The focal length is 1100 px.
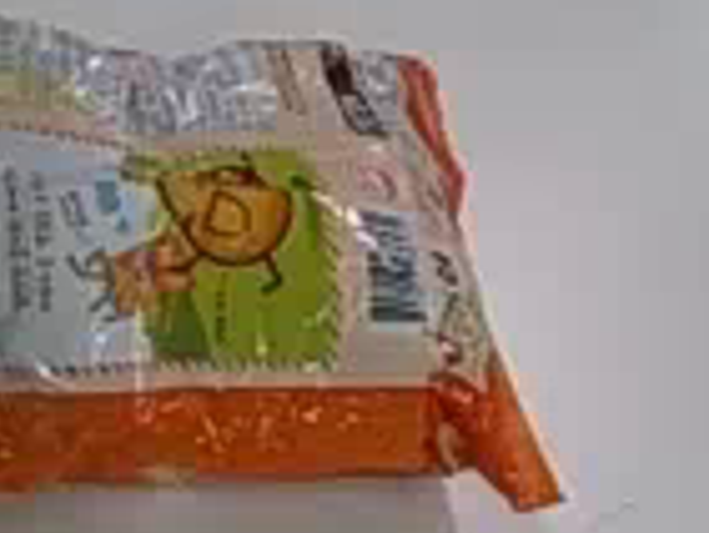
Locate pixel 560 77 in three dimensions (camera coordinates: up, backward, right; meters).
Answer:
(0.087, -0.512, 0.095)

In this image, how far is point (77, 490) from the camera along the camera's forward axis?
285mm

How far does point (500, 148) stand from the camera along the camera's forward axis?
457 millimetres

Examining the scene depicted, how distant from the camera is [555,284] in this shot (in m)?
0.417

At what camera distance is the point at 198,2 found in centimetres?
43.6

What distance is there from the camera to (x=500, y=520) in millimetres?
335

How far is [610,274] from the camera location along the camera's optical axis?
435mm

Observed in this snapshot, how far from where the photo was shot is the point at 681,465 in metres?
0.383

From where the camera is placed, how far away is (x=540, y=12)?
54.1 centimetres

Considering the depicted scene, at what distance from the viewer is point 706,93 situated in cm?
55.8
